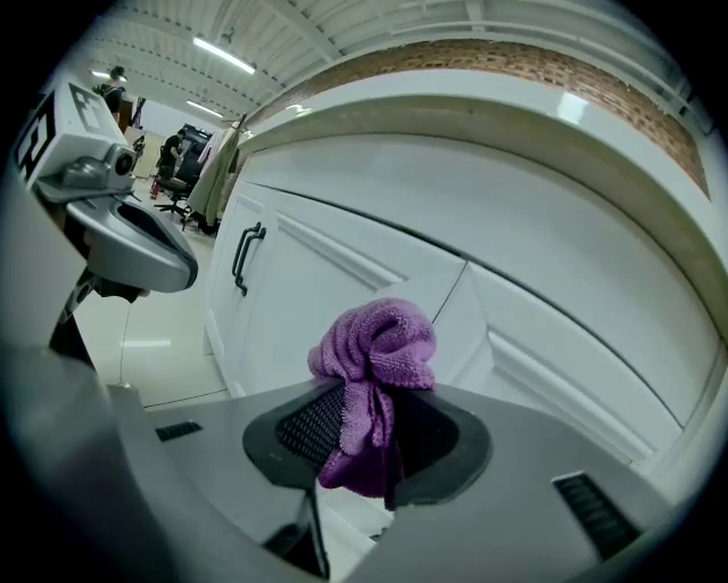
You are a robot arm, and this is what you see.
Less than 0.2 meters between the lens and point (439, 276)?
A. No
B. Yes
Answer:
B. Yes
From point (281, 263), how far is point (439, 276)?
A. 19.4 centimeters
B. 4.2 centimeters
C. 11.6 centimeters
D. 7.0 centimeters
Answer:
A. 19.4 centimeters
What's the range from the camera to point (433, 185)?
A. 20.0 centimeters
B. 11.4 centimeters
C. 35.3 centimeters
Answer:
B. 11.4 centimeters
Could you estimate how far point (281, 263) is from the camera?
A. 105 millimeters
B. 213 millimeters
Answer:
B. 213 millimeters
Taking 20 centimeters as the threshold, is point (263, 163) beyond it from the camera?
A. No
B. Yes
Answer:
B. Yes
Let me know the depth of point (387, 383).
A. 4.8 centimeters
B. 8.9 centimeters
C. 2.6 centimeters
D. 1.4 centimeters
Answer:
B. 8.9 centimeters
